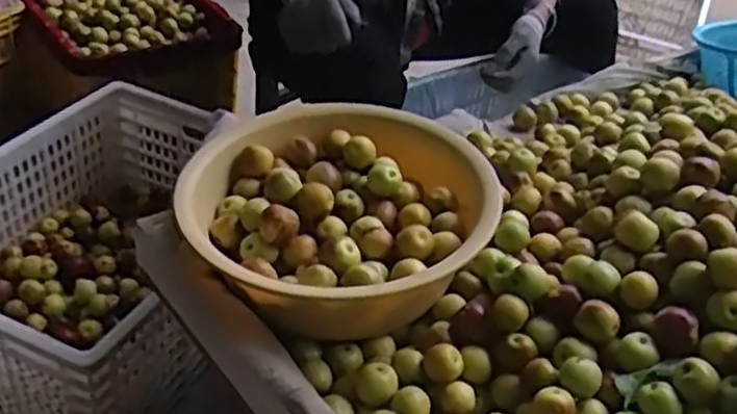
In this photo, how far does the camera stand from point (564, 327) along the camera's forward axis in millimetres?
700

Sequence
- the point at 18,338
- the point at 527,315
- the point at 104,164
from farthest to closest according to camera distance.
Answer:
the point at 104,164 > the point at 18,338 > the point at 527,315

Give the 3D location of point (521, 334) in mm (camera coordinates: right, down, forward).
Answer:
(134, 112, 682)

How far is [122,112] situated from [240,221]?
697mm

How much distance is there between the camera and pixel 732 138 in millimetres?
880

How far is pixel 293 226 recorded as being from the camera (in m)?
0.720

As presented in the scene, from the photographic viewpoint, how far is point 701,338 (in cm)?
63.7

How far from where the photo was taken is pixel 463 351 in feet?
2.254

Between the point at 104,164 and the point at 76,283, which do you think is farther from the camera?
the point at 104,164

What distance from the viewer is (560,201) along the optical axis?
2.771ft

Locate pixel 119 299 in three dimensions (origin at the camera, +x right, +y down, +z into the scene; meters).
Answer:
(-0.379, 0.140, 1.179)

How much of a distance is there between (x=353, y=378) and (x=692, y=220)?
34.4 cm

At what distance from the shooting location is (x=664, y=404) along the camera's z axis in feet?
1.976

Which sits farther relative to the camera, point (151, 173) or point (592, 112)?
point (151, 173)

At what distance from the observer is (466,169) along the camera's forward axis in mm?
824

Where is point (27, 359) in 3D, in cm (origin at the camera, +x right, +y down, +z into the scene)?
(-40.5, 18.1, 92.1)

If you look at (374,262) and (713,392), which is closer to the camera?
(713,392)

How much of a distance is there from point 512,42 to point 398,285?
725 millimetres

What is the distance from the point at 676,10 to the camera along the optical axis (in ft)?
7.519

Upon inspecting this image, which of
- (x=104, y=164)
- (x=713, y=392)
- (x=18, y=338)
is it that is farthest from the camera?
(x=104, y=164)

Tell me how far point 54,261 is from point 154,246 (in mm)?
555

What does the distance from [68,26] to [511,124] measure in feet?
3.310

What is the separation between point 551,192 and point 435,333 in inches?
9.59
